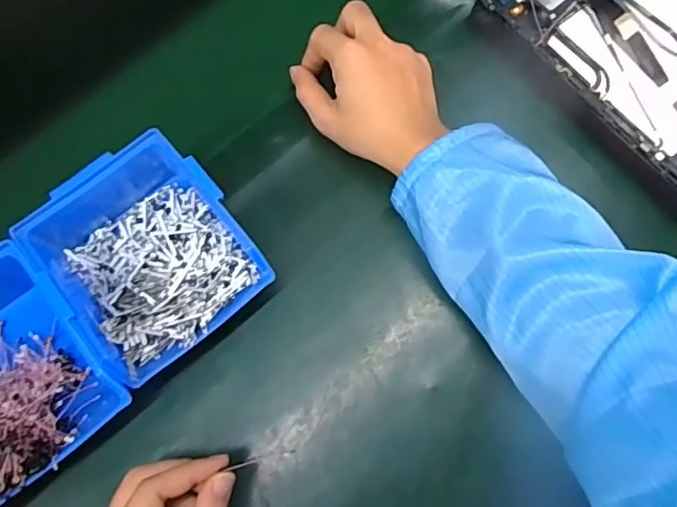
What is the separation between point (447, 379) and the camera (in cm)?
40.8

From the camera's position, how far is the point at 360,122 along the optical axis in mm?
410

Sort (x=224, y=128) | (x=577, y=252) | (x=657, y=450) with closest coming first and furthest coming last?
(x=657, y=450)
(x=577, y=252)
(x=224, y=128)

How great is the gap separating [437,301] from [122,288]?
22.8 cm

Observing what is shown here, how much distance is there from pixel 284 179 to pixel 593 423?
0.278m

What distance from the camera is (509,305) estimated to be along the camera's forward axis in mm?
368

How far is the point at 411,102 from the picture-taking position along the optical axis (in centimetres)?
40.8

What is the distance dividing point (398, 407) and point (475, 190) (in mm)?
164

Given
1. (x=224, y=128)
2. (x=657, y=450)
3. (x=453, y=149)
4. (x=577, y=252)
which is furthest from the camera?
(x=224, y=128)

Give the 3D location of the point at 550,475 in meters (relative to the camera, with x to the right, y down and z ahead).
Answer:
(0.145, 0.151, 0.383)

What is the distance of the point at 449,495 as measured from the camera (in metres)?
0.390

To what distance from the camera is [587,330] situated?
0.345m

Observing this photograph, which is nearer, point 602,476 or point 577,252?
point 602,476

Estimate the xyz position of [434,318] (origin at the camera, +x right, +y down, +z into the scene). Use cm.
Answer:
(7.1, 4.8, 41.7)

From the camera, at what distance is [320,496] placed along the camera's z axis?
39.4cm

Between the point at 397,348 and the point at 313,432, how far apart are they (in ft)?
0.278

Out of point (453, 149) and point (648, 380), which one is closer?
point (648, 380)

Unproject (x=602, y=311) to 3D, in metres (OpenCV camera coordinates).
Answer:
(0.162, 0.036, 0.345)

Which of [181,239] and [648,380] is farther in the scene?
[181,239]

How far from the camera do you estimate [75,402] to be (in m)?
0.401

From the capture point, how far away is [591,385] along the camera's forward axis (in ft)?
1.105

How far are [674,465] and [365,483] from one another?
7.70 inches

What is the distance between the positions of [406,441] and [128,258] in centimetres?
24.1
